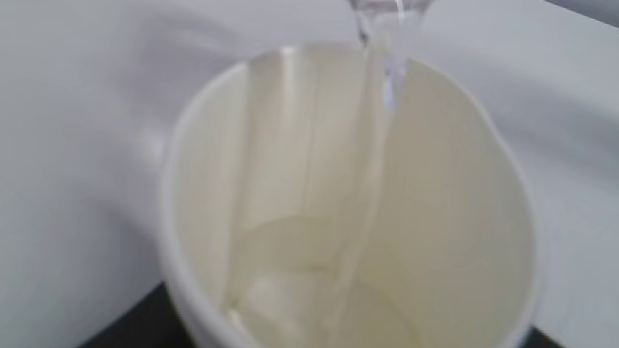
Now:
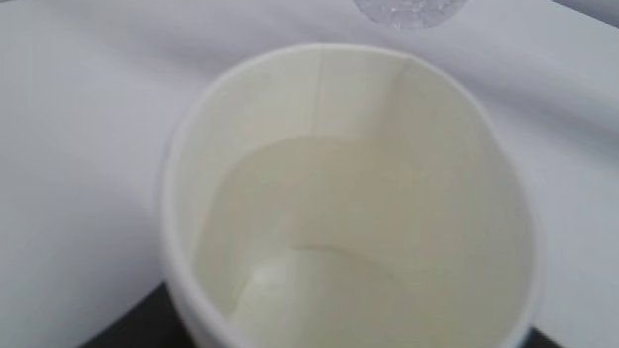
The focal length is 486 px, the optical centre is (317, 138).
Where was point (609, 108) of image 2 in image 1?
[547, 86]
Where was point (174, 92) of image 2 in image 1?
[95, 98]
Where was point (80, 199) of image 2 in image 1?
out of view
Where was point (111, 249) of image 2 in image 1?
[18, 273]
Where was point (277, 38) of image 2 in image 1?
[210, 34]
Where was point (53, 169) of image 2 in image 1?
out of view
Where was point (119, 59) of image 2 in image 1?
[34, 67]
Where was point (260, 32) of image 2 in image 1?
[192, 29]
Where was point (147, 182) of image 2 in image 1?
[61, 198]
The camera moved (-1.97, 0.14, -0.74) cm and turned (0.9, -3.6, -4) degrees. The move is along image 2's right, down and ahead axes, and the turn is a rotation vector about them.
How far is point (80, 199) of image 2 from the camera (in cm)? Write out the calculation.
Same point in image 1: out of view, so can't triangulate
Depth ≈ 20.8 cm
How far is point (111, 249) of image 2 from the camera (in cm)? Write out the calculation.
Same point in image 1: (18, 273)
Lens distortion: small
With the camera's turn undone = (18, 273) rotated by (-0.9, 3.6, 4) degrees = (49, 257)
Shift in x = 49 - 111 = -62 px
Pixels from centre = 49 - 317 = -268 px
Depth = (focal length × move right - pixels from centre × move ahead) / shift = (486 × (-1.97) - (-268) × (-0.74)) / (-62) = (-957.42 - 198.32) / (-62) = -1155.74 / (-62) = 18.6 cm
